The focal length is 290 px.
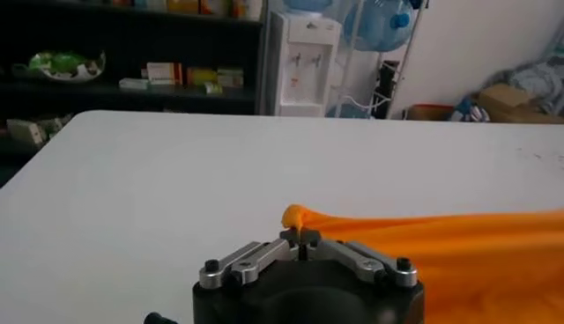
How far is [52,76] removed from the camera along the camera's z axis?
1369 mm

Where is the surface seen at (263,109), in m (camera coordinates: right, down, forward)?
(-0.125, -0.331, 1.748)

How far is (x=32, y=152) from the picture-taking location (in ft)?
5.064

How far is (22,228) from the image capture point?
0.956 feet

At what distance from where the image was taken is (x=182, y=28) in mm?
1574

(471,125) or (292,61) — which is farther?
(292,61)

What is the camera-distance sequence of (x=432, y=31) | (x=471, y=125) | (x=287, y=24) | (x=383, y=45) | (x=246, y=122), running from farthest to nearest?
(x=432, y=31)
(x=383, y=45)
(x=287, y=24)
(x=471, y=125)
(x=246, y=122)

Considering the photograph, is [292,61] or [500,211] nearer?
[500,211]

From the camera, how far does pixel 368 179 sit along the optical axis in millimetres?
434

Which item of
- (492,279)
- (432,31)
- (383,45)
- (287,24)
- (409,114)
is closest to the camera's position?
(492,279)

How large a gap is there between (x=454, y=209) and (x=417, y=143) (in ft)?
0.618

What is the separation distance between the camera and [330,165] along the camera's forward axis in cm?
45.3

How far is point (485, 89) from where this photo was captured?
2239mm

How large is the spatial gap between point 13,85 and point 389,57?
207.8 cm

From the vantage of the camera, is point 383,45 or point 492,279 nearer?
point 492,279

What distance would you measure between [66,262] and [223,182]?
185 mm

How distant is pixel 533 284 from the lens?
27.5 cm

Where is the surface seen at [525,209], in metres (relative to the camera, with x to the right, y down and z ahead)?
(0.349, 0.064, 0.415)

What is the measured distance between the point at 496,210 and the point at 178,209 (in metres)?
0.427

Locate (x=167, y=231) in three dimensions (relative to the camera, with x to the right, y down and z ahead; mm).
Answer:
(-125, 71, 309)

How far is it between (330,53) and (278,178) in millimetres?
1237

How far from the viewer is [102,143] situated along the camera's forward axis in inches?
17.14

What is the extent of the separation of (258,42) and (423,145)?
4.470 feet
